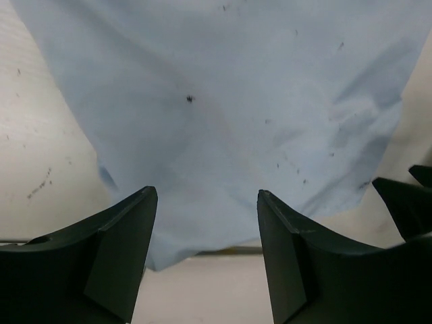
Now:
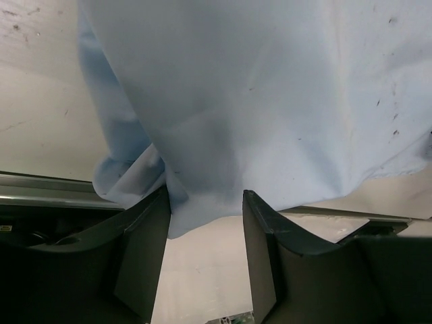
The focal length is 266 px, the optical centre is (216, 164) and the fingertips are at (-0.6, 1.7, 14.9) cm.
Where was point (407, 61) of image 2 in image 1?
[288, 138]
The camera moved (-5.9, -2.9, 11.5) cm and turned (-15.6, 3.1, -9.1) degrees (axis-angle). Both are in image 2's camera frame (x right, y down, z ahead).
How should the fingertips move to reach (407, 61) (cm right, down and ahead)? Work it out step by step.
Match in image 1: (288, 138)
Lens distortion: small
Without the rotation = (288, 138) rotated by (15.6, -3.1, 9.1) degrees = (286, 74)
Shift in x = 286 - 407 = -121 px
Pixels from centre = 286 - 216 = 70 px
Depth = (focal length * move right - pixels from centre * move ahead) / shift = (266 * (-5.9) - 70 * 11.5) / (-121) = (-1569.4 - 805) / (-121) = -2374.4 / (-121) = 19.6 cm
Right of the camera: about 14.3 cm
Down from the camera: about -7.7 cm
From the fingertips = (right, down, depth) - fingertips = (14.3, -7.7, 19.6) - (-0.6, 1.7, 14.9) = (14.9, -9.4, 4.7) cm
If I closed now, would that point be between the fingertips? no
